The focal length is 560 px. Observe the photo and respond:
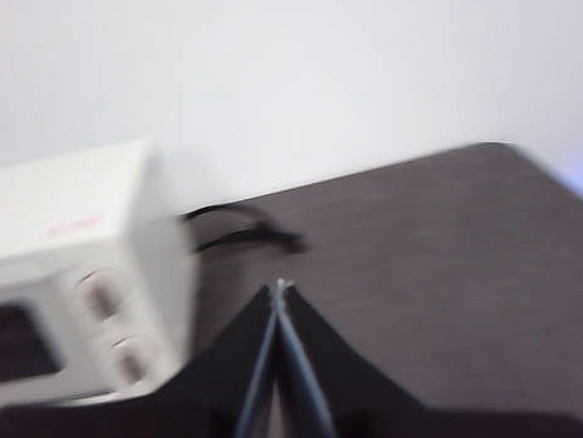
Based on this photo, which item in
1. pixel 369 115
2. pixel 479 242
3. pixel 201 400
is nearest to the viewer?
pixel 201 400

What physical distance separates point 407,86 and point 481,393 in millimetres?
485

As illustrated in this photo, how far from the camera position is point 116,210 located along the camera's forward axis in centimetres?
48.0

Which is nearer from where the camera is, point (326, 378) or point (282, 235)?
point (326, 378)

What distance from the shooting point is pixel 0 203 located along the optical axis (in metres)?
0.536

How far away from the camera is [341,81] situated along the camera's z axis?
82.2 cm

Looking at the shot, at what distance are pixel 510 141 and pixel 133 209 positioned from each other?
65.3cm

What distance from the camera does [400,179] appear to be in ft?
2.817

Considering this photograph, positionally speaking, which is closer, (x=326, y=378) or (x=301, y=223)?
(x=326, y=378)

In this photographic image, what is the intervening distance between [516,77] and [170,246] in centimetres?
58.4

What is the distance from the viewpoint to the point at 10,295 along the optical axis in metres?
0.469

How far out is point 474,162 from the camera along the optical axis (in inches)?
33.99

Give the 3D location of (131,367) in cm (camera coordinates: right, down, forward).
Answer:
(-14.4, 13.3, 50.8)

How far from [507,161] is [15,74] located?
0.713 m

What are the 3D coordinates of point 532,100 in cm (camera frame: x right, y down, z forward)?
(37.5, -18.5, 87.4)

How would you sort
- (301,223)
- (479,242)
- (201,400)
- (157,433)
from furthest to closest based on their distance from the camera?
1. (301,223)
2. (479,242)
3. (201,400)
4. (157,433)

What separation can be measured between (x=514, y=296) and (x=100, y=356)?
419mm

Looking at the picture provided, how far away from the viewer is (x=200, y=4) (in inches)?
28.77

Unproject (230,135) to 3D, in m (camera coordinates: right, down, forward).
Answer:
(-0.093, -0.128, 0.843)

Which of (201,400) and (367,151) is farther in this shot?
(367,151)

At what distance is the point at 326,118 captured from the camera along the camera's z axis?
0.852 m

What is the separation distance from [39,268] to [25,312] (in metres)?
0.051

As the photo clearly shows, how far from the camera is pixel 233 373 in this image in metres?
0.089
